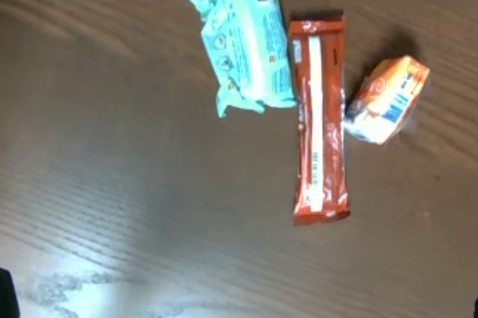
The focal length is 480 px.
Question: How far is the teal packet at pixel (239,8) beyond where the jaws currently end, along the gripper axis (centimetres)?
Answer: 31.7 centimetres

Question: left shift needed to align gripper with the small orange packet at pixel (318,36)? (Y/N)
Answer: N

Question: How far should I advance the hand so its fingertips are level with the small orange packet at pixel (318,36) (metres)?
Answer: 0.333 metres

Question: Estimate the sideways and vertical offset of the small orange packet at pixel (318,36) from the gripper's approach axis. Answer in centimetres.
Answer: 6.4 centimetres to the right, 4.0 centimetres down

